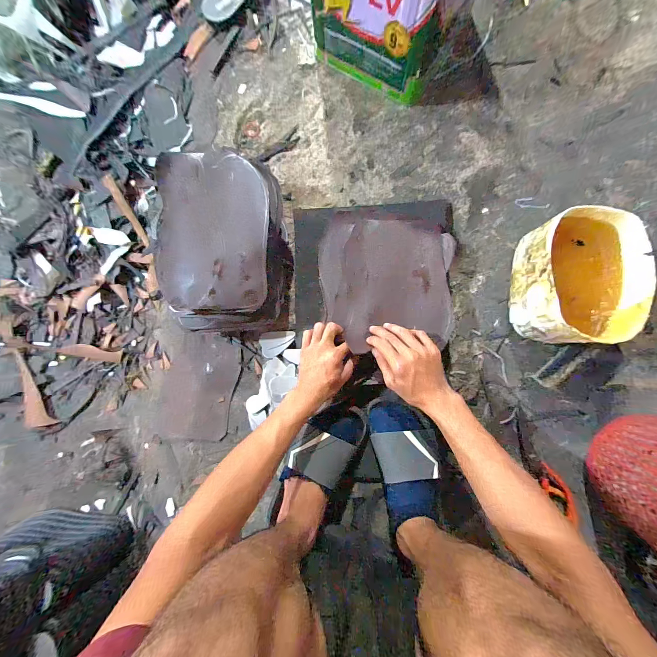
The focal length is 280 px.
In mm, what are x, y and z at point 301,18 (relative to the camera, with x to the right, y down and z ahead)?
(-55, -631, 571)

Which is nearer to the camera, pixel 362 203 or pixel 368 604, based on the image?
pixel 368 604

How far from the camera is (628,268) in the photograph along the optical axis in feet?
1.347

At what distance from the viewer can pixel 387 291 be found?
50.1 cm

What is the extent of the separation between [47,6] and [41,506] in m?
1.066

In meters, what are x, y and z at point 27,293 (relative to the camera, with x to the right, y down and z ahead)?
(-0.673, -0.078, 0.628)

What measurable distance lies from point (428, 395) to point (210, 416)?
415 mm

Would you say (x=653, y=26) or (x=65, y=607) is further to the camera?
(x=653, y=26)

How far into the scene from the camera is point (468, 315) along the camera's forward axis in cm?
52.6

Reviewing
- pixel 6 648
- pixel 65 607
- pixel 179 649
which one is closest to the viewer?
pixel 179 649

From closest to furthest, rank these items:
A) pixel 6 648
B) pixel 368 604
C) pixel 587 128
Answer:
1. pixel 368 604
2. pixel 6 648
3. pixel 587 128

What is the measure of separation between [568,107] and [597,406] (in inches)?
21.95

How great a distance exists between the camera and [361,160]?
0.562 metres

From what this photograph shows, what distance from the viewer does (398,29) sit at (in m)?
0.436

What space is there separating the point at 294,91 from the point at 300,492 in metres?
0.763

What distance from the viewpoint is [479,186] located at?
53.7cm

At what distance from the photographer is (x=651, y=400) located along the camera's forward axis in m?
0.494

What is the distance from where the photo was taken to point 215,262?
0.450m

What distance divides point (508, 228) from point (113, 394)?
89.8cm

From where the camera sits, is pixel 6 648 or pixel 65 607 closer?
pixel 6 648

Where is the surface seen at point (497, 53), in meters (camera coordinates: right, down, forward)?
(0.327, -0.533, 0.544)

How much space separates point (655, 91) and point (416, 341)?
26.22 inches

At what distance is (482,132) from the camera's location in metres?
0.541
